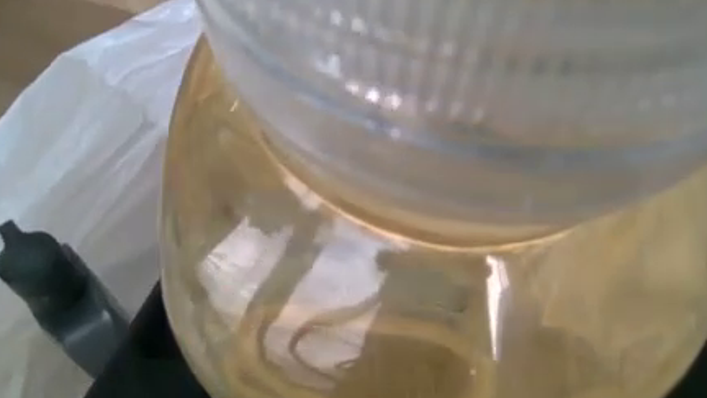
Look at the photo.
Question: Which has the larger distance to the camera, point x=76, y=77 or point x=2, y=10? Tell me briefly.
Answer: Point x=2, y=10, by depth.

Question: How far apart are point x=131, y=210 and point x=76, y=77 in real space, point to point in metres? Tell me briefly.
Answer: Roughly 0.100 metres.

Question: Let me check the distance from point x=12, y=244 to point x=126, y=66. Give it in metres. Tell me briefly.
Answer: Around 0.160 metres, point to point.

